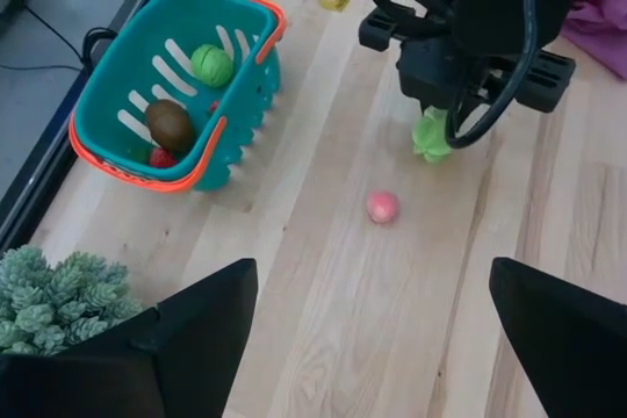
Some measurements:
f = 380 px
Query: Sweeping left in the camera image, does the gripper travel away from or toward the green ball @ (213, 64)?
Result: toward
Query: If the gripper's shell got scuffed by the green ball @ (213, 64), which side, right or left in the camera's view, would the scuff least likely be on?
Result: right
